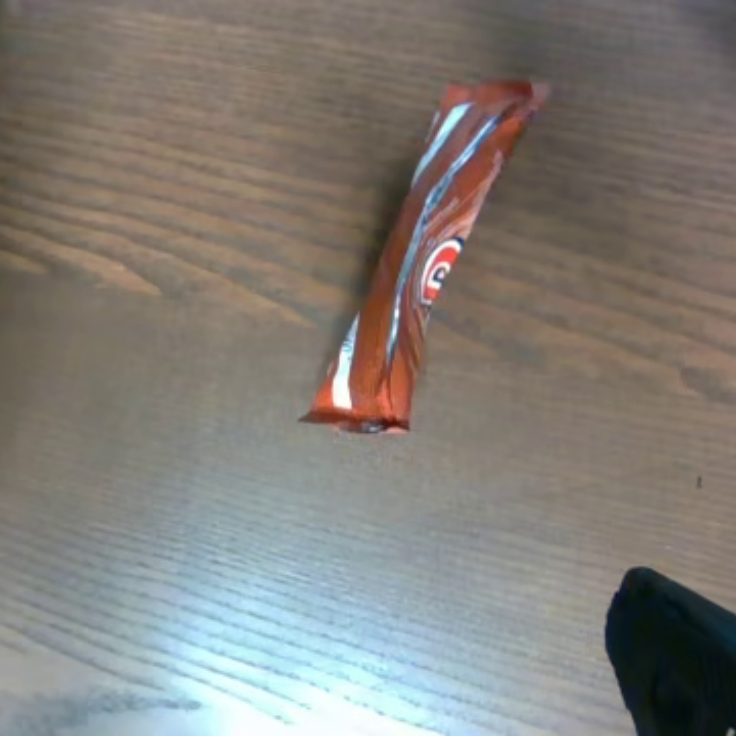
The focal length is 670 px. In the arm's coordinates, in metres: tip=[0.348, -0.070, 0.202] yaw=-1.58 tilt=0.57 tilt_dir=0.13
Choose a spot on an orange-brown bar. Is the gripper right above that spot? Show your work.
Orange-brown bar: at (481, 119)
Where the gripper would land: (326, 494)
Error right in the picture ≈ 0.068 m
Error up in the picture ≈ 0.163 m
Picture right, in the arm's axes = (cos(yaw), sin(yaw)) = (cos(-1.58), sin(-1.58)) = (-0.009, -1.000)
Picture up, in the arm's axes = (-sin(yaw), cos(yaw)) = (1.000, -0.009)
Move = error right · picture right + error up · picture up = 0.068 · (-0.009, -1.000) + 0.163 · (1.000, -0.009) = (0.162, -0.069) m
New position = tip + move = (0.348, -0.070) + (0.162, -0.069) = (0.510, -0.139) m
Length of the move = √(0.162² + (-0.069)²) = 0.176 m
Lined up (within 0.02 m)? 0.176 ≥ 0.02, so no
